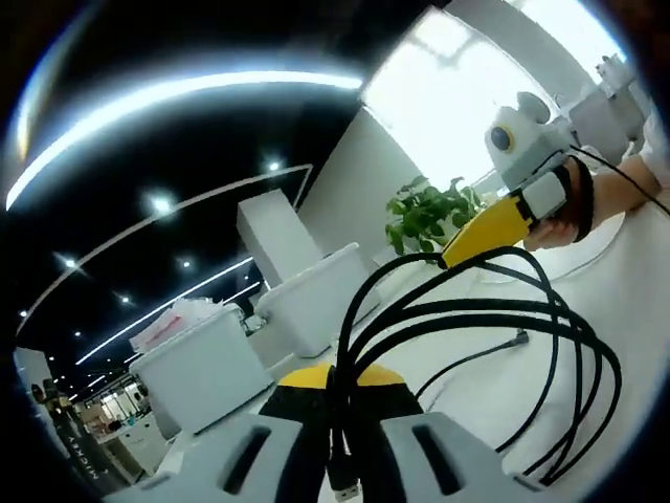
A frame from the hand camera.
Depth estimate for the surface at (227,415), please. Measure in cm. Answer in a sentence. Relative to the camera, the surface at (227,415) sits at a depth of 47.2 centimeters.
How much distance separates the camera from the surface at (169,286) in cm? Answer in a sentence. Measured from the camera, the surface at (169,286) is 377.4 centimeters away.
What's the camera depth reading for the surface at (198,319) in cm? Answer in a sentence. The surface at (198,319) appears at a camera distance of 52.2 centimeters.
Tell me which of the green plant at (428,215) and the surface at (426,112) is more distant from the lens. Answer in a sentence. Between the green plant at (428,215) and the surface at (426,112), the more distant from the lens is the surface at (426,112).
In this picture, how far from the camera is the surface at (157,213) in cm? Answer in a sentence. Seen from the camera, the surface at (157,213) lies at a depth of 195.7 centimeters.
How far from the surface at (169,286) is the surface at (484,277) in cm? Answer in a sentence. The vector from the surface at (484,277) to the surface at (169,286) has a length of 540.3 centimeters.
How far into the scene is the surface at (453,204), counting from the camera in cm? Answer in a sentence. The z-distance from the camera to the surface at (453,204) is 74.1 centimeters.
